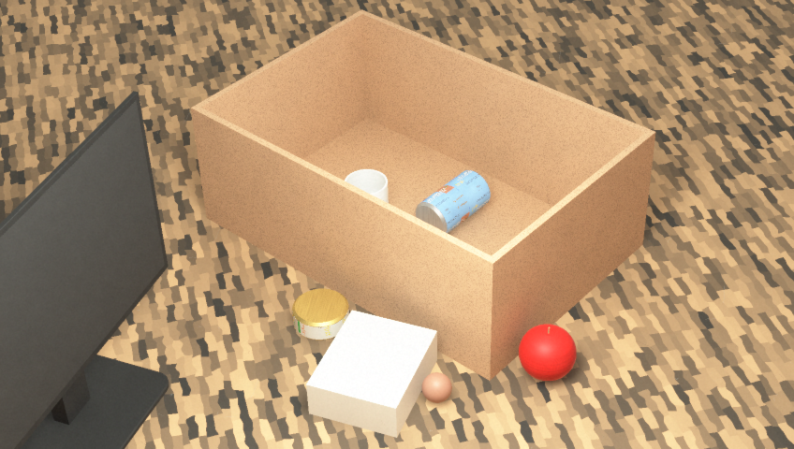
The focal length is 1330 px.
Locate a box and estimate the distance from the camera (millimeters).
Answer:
(373, 373), 1850 millimeters

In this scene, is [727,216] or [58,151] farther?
[58,151]

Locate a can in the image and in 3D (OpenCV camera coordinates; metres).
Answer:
[319,313], at (-0.115, 0.133, 1.986)

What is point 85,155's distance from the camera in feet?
5.665

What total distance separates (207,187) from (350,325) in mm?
409

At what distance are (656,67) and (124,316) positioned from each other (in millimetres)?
1188

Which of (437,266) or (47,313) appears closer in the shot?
(47,313)

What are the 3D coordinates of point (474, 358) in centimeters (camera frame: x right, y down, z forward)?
(11.1, 19.3, 191.6)

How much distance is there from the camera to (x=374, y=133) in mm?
2412

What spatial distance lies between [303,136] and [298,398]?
0.588 m

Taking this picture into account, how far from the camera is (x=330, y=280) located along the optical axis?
6.793 feet

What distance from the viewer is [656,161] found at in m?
2.328

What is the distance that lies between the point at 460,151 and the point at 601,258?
38.6 centimetres

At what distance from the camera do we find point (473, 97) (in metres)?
2.231

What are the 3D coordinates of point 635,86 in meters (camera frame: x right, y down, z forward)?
(0.450, -0.261, 2.518)

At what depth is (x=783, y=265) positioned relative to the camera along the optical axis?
2101mm

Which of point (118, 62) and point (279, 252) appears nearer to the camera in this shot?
point (279, 252)

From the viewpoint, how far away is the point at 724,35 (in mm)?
2658

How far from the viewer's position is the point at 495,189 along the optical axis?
7.448ft
